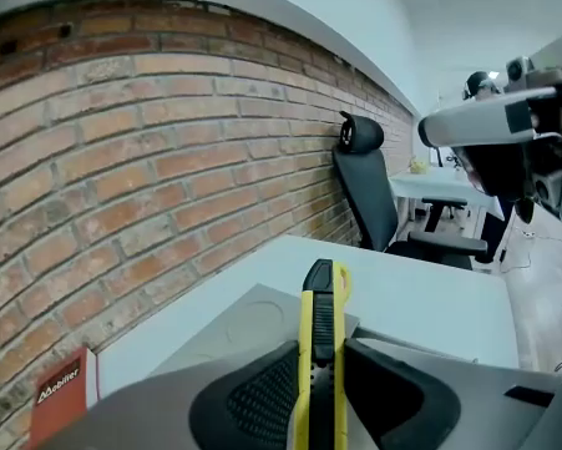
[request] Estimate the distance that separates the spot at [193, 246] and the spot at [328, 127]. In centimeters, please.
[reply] 67.0
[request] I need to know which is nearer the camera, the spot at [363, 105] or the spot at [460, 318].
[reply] spot at [460, 318]
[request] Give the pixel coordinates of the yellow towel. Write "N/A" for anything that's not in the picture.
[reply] N/A
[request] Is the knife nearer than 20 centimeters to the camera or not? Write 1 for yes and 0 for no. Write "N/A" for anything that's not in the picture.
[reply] 1
